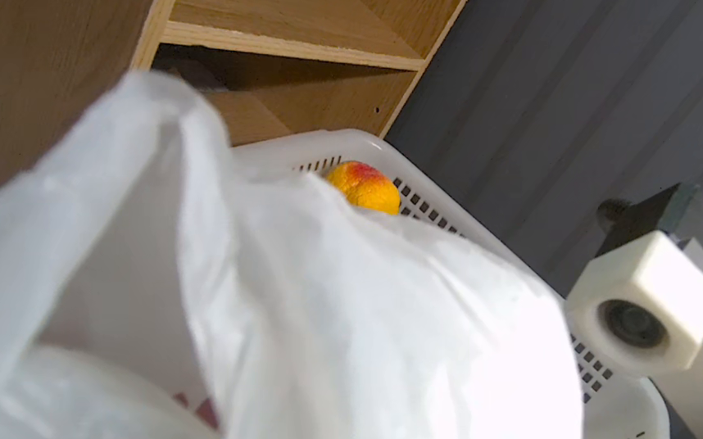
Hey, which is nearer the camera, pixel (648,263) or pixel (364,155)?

pixel (648,263)

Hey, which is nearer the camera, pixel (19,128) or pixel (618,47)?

pixel (19,128)

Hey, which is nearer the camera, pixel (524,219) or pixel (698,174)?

pixel (698,174)

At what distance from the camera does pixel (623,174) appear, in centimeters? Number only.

51.1

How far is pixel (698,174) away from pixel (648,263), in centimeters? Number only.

43.4

